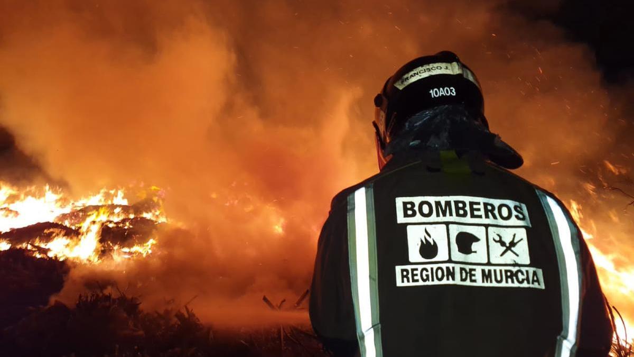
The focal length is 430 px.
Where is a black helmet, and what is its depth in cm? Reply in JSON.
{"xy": [430, 95], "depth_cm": 106.9}
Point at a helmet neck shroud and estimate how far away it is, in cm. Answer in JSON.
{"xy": [450, 136], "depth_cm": 84.7}
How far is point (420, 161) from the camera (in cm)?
80.8
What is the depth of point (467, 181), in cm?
78.9
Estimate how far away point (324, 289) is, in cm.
75.9
